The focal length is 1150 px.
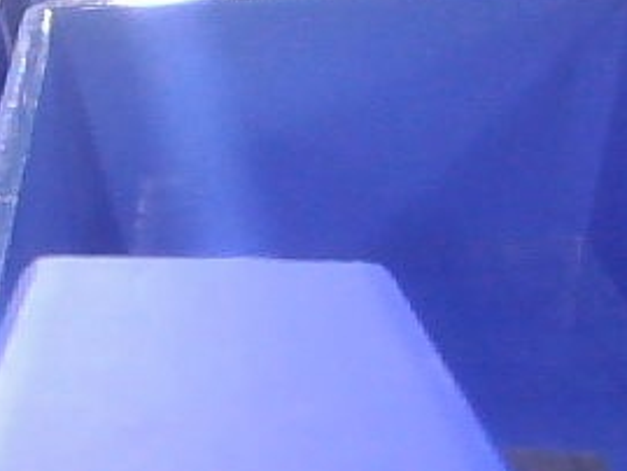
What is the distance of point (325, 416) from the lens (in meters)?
0.087

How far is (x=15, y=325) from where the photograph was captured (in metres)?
0.100

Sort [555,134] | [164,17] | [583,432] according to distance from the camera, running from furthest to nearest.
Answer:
[555,134]
[164,17]
[583,432]

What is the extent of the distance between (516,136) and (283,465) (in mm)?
626

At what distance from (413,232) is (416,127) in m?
0.068

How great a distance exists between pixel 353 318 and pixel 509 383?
522 millimetres

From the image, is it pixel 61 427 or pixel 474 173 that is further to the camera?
pixel 474 173

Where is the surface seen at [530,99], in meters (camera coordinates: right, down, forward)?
(0.122, -0.078, 0.681)

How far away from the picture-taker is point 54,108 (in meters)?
0.575

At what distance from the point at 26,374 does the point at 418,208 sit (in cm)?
62.0

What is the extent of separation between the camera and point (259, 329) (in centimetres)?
10.0

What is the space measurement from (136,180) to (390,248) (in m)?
0.160

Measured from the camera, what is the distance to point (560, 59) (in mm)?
672

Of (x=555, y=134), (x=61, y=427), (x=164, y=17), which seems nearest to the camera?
(x=61, y=427)

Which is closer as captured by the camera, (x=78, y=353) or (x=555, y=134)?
(x=78, y=353)

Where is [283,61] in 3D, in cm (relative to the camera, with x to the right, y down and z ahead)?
(-1.7, -9.8, 65.4)

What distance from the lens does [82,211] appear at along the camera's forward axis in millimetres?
627

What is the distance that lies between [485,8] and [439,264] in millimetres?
153

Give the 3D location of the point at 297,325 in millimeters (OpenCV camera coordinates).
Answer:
(-1, 8, 101)

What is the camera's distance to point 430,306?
0.668 m

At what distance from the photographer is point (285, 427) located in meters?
0.085

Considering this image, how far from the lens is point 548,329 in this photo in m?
0.653
